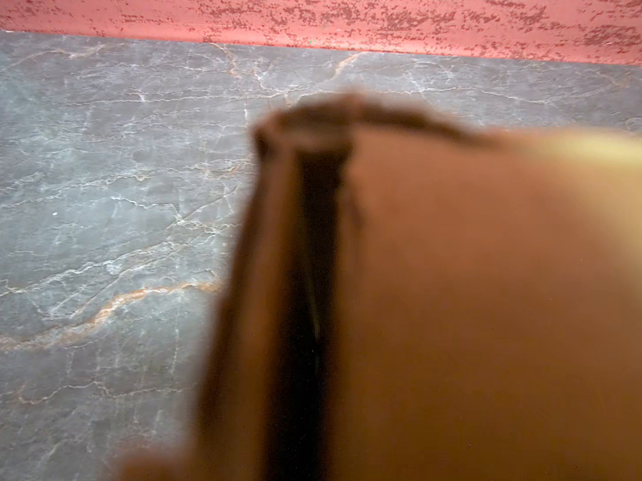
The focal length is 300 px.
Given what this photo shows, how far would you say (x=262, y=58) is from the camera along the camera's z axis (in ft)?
0.98

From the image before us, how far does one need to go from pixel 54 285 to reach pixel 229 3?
0.30 m

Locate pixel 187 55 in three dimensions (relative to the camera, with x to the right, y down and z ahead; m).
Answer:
(-0.138, -0.180, 0.305)

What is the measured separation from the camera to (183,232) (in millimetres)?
203

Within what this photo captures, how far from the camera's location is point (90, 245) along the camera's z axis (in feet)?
0.66

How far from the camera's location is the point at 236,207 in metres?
0.21

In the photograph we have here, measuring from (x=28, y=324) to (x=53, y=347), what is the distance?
2.4cm

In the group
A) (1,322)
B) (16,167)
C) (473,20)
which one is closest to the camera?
(1,322)

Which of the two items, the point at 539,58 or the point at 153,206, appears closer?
the point at 153,206

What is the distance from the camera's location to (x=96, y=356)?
167 mm

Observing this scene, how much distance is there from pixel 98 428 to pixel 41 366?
5.0 centimetres

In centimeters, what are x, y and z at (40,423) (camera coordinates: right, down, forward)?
(-14.1, 8.6, 15.2)

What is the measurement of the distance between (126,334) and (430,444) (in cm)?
16.8

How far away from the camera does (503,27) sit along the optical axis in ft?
0.97

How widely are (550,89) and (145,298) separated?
14.27 inches

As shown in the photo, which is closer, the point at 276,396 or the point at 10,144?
the point at 276,396

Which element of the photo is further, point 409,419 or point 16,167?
point 16,167

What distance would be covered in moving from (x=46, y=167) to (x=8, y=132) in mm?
66

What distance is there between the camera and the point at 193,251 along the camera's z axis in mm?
196

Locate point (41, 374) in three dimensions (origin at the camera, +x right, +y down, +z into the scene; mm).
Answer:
(-151, 68, 162)

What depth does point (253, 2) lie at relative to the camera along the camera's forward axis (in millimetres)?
308

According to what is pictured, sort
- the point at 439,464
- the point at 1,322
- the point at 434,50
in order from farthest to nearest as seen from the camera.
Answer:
the point at 434,50, the point at 1,322, the point at 439,464

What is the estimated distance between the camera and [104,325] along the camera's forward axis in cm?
17.4
